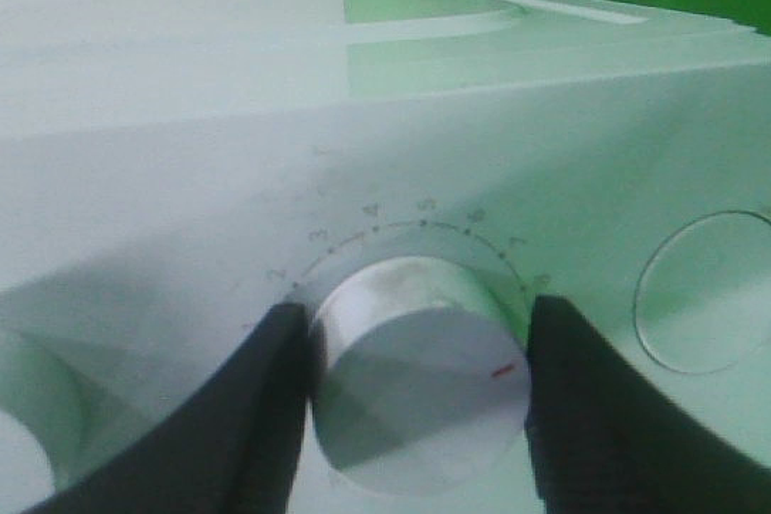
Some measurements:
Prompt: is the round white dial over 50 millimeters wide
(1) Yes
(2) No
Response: (2)

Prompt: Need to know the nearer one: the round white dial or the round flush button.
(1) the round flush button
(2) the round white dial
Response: (2)

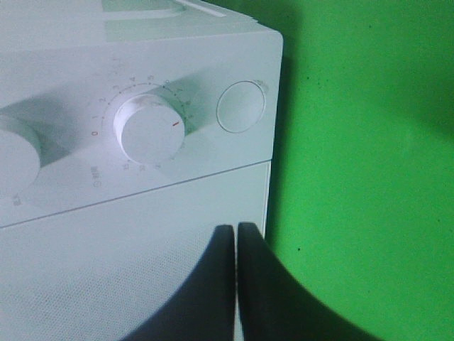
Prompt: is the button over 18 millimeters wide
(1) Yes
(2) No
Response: (1)

